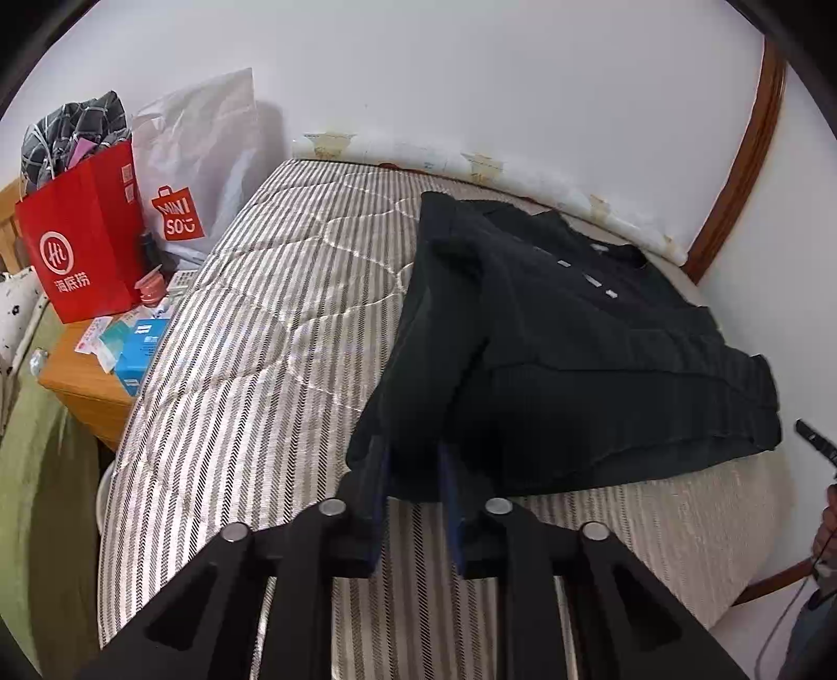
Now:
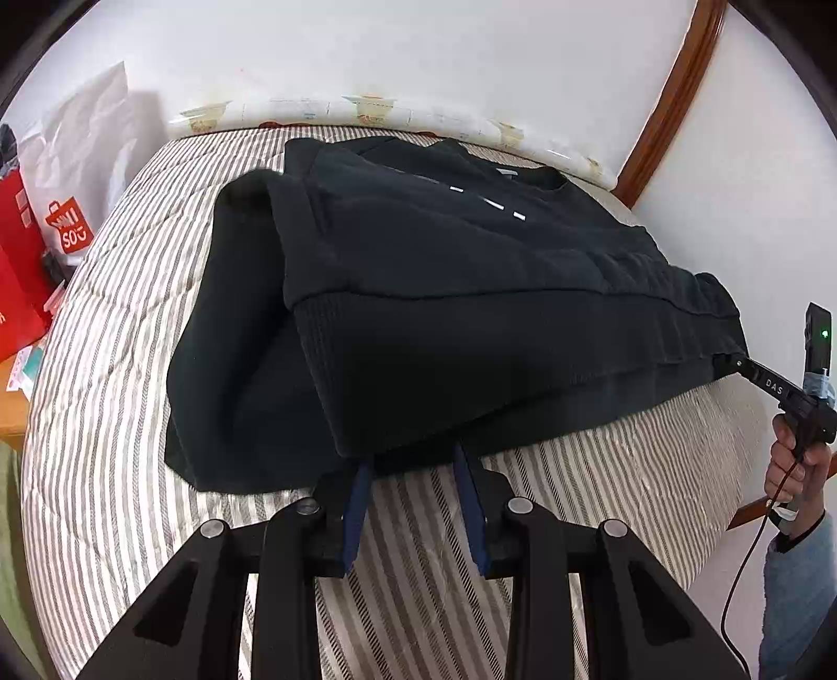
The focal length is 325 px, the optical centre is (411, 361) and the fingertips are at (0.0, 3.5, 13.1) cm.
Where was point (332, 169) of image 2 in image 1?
[477, 234]
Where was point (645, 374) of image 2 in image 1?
[701, 442]
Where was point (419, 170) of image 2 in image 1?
[532, 239]
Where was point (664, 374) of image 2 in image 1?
[714, 444]
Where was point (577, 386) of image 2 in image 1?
[652, 447]
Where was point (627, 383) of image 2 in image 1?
[687, 448]
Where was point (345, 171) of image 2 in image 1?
[487, 237]
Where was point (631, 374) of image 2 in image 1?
[691, 441]
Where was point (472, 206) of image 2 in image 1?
[577, 282]
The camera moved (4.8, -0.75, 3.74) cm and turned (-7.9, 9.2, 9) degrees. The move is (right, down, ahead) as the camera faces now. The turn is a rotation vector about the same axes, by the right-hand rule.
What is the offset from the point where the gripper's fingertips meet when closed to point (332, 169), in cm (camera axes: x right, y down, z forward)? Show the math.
In image 1: (477, 234)
Lens distortion: too large to triangulate
Depth by eye ~ 21.0 cm
Right of the camera ~ -6.0 cm
Down from the camera ~ -14.6 cm
From the fingertips = (right, down, depth) - fingertips = (-6.0, -14.6, 21.0) - (0.0, 3.5, 13.1) = (-6.0, -18.1, 7.9) cm
Would closing now pinch that exact spot? no
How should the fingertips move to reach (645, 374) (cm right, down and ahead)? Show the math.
In image 1: (701, 442)
Lens distortion: too large to triangulate
Depth by eye ~ 18.8 cm
Right of the camera ~ 16.8 cm
Down from the camera ~ 0.9 cm
From the fingertips = (right, down, depth) - fingertips = (16.8, 0.9, 18.8) - (0.0, 3.5, 13.1) = (16.8, -2.6, 5.7) cm
Would closing now pinch that exact spot? no
